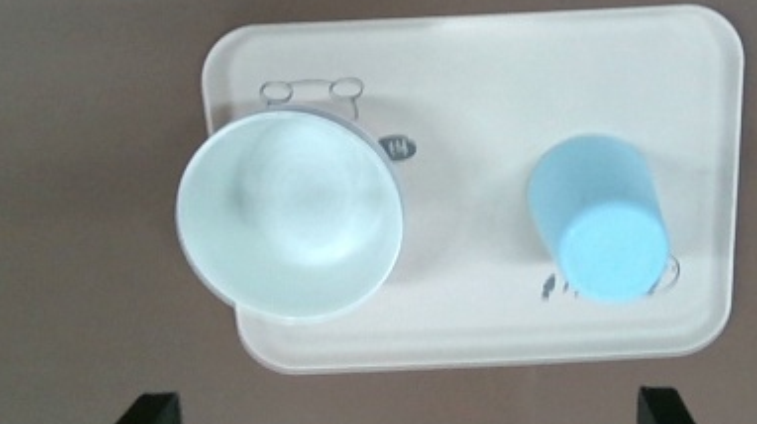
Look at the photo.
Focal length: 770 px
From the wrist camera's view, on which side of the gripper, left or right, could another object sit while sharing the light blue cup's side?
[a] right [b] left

[a] right

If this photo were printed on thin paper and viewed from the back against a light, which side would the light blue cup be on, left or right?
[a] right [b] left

[b] left

